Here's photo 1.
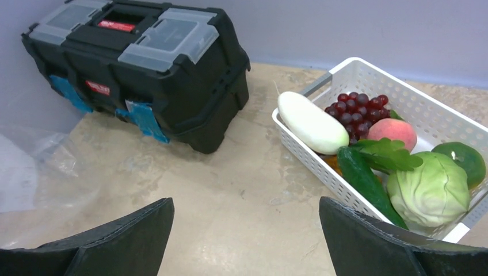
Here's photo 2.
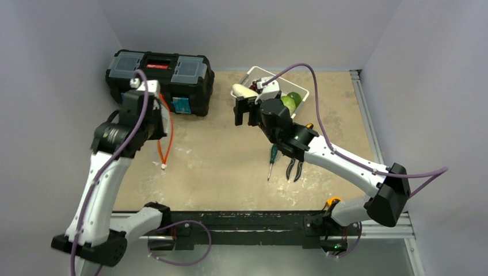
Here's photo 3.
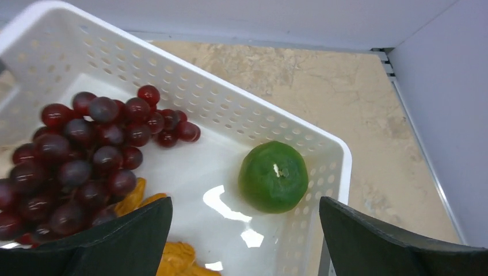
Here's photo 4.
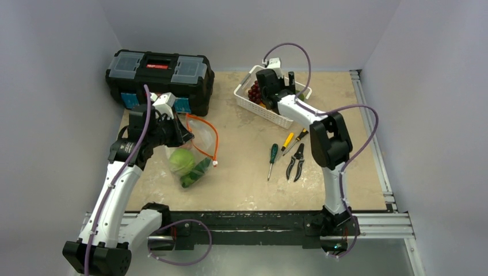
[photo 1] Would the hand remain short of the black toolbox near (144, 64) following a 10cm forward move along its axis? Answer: Yes.
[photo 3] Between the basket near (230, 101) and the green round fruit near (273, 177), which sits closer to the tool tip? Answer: green round fruit
